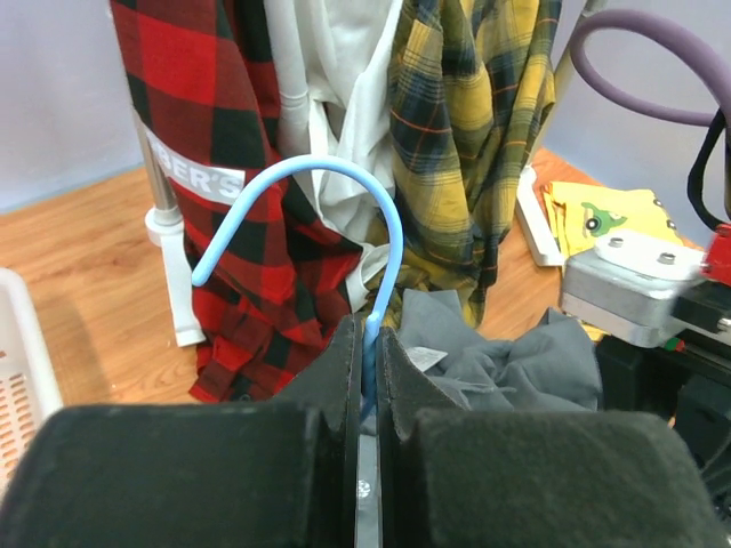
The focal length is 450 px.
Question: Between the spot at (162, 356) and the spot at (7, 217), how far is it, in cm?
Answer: 30.7 centimetres

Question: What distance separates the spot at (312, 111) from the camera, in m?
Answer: 0.369 metres

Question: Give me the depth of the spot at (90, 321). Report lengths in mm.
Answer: 481 millimetres

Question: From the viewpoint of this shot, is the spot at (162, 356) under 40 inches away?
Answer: yes

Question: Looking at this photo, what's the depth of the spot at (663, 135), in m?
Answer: 0.688 metres

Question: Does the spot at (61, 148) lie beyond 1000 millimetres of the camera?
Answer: no

